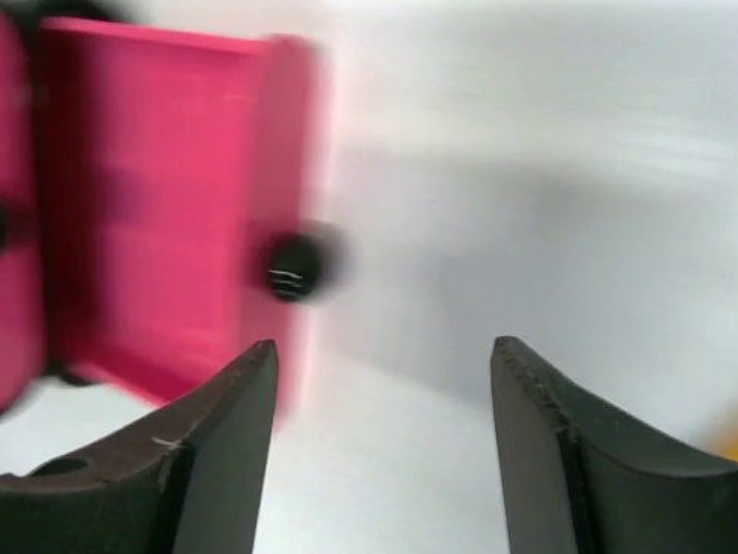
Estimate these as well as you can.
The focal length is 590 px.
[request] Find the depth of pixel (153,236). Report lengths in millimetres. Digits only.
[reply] 301
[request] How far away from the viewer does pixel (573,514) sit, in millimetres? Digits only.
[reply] 83
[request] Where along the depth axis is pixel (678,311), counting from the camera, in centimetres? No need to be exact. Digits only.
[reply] 19
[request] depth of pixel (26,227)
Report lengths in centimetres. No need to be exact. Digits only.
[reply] 27
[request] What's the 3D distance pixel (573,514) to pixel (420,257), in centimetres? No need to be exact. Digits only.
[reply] 16
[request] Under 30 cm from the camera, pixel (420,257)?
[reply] yes
